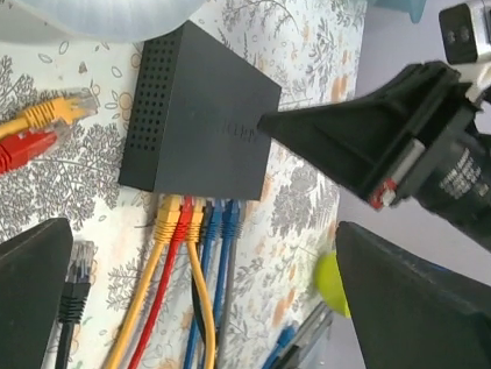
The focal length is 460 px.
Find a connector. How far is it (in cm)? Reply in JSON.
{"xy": [77, 288], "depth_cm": 23.5}
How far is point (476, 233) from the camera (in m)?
0.310
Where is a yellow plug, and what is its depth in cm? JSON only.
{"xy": [170, 211], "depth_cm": 28.9}
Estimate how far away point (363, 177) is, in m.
0.298
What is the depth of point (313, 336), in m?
0.748
